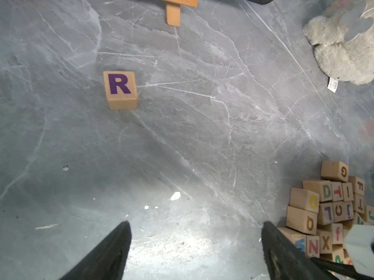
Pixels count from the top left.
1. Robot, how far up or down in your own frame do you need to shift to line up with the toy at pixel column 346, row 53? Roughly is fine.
Up: 9 centimetres
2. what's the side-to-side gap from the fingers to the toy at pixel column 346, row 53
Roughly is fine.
Right: 29 centimetres
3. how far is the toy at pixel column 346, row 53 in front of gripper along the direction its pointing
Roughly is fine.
Roughly 28 centimetres
